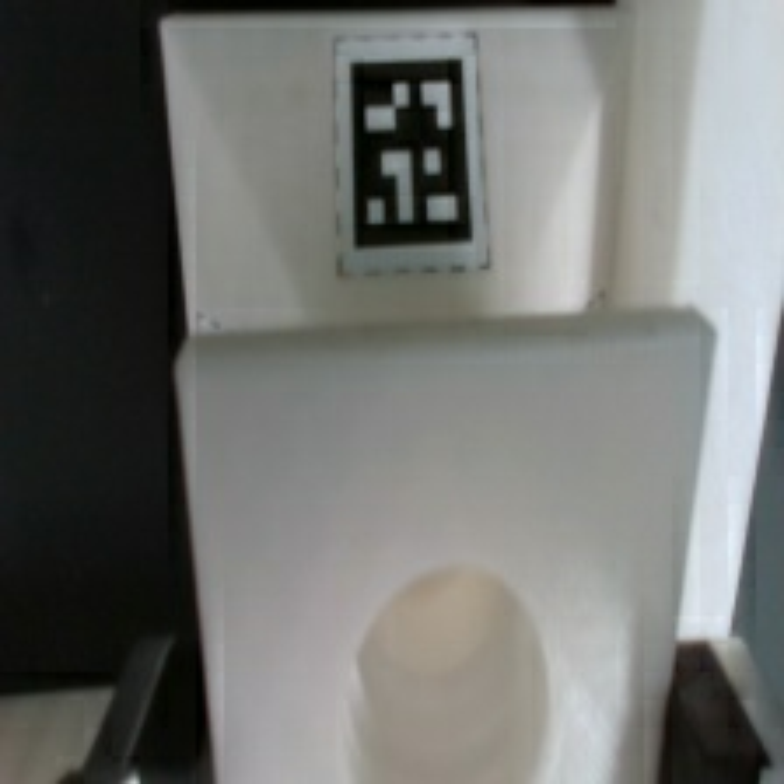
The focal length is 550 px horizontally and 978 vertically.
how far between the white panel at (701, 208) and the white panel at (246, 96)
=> It's about 7 cm.
